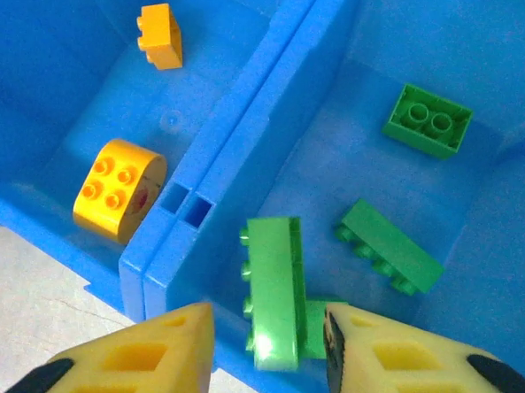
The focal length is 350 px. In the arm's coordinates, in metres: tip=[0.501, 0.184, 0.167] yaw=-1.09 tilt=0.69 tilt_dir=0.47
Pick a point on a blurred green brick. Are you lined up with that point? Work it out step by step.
Blurred green brick: pixel (274, 291)
Going straight down, the gripper lands at: (268, 315)
Offset right in the image ≈ 0.003 m
Offset up in the image ≈ 0.008 m
Image right, in the arm's axes = (cos(yaw), sin(yaw)) = (cos(-1.09), sin(-1.09)) = (0.462, -0.887)
Image up, in the arm's axes = (-sin(yaw), cos(yaw)) = (0.887, 0.462)
Move = offset right * image right + offset up * image up = 0.003 * (0.462, -0.887) + 0.008 * (0.887, 0.462) = (0.008, 0.001) m
Target = tip + move = (0.501, 0.184) + (0.008, 0.001) = (0.509, 0.185) m
Length of the move = sqrt(0.008^2 + 0.001^2) = 0.008 m
Lined up (within 0.02 m)? 0.008 < 0.02, so yes
